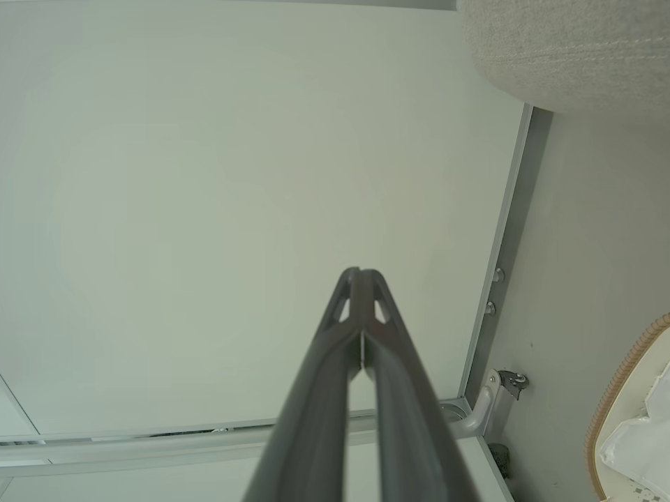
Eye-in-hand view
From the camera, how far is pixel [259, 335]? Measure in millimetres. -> 773 mm
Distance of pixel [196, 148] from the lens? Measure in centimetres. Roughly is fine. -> 61 cm
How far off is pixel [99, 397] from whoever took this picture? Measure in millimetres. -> 807 mm
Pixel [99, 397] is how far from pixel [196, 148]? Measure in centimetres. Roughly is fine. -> 66 cm
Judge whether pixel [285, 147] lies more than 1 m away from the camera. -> no
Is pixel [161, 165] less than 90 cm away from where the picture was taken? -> yes
